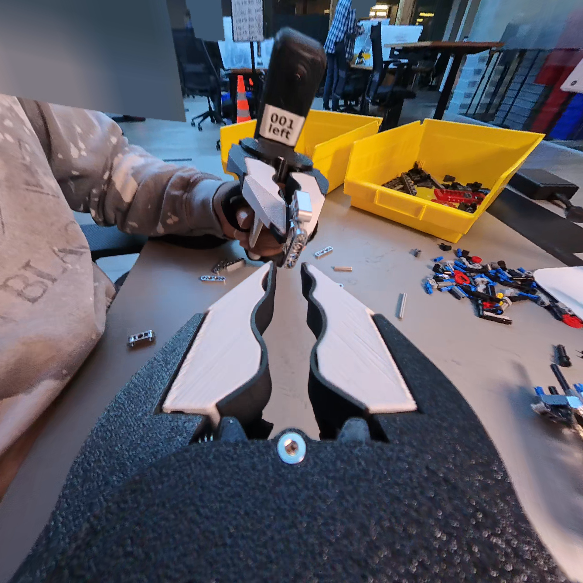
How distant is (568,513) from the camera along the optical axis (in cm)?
15.0

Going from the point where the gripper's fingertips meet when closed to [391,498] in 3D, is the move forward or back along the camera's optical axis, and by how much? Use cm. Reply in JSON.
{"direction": "back", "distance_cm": 10.8}

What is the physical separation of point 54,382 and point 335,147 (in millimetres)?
472

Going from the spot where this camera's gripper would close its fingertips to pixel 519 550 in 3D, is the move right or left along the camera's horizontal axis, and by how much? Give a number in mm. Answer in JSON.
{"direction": "right", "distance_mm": 39}

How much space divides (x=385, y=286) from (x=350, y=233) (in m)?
0.126

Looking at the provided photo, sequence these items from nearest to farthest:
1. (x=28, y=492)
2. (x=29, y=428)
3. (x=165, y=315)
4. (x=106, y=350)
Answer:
(x=28, y=492)
(x=29, y=428)
(x=106, y=350)
(x=165, y=315)

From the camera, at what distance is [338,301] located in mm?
103

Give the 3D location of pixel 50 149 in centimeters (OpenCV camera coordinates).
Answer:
(-25.2, -14.8, 25.6)

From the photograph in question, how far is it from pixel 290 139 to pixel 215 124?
443.9cm

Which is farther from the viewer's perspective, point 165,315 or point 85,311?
point 165,315

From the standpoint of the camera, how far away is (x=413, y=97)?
2.792 metres

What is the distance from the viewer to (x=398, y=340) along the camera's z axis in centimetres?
8.4

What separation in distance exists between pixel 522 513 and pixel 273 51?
0.929 feet

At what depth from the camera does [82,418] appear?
0.619 ft

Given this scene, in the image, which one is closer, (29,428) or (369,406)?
(369,406)

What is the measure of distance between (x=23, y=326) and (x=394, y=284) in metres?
0.350

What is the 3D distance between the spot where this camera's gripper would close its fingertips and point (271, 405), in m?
0.116

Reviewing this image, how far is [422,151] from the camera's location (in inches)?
22.03

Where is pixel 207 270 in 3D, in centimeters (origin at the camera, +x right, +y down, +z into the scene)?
(-10.9, -2.8, 32.0)

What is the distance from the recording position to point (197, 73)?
3.108 m

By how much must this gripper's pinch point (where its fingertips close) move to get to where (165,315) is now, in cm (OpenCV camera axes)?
(-13.7, 4.0, 11.2)

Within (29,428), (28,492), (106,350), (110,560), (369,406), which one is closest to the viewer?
(110,560)

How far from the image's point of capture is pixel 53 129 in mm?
249

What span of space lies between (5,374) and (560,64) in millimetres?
5886

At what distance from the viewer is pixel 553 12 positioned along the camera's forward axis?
3.196 metres

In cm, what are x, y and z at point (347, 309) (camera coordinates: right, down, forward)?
(2.3, 0.7, 9.9)

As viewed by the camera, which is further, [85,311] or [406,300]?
[406,300]
